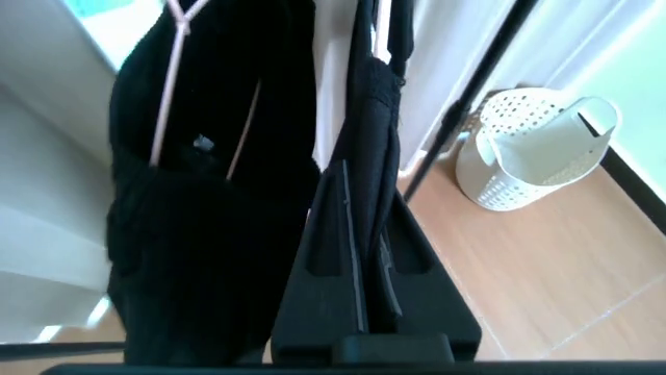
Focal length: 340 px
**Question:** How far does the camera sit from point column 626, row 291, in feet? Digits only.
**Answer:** 4.0

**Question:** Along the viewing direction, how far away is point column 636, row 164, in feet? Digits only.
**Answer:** 4.1

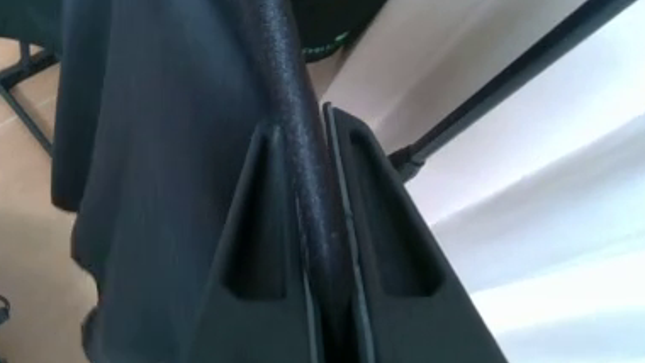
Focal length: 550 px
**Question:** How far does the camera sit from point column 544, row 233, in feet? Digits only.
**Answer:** 2.5

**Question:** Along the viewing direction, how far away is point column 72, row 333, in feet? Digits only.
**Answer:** 3.4

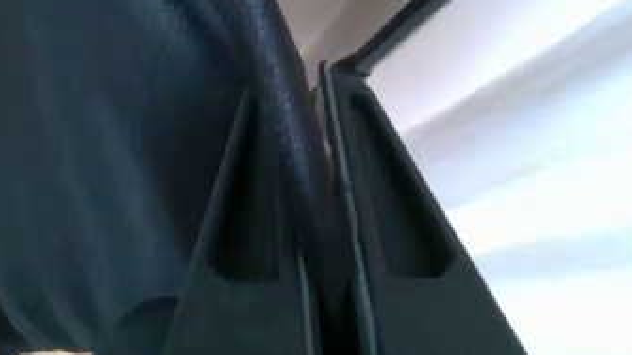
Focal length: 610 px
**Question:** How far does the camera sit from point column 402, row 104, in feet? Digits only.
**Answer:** 2.8

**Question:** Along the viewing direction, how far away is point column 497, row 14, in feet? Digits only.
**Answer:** 2.1

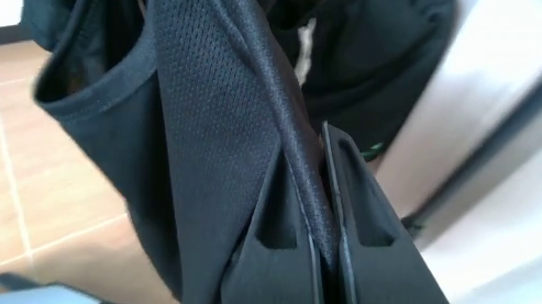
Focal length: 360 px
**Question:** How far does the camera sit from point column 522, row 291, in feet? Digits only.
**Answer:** 1.9

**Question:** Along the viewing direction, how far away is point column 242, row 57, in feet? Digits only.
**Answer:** 0.4

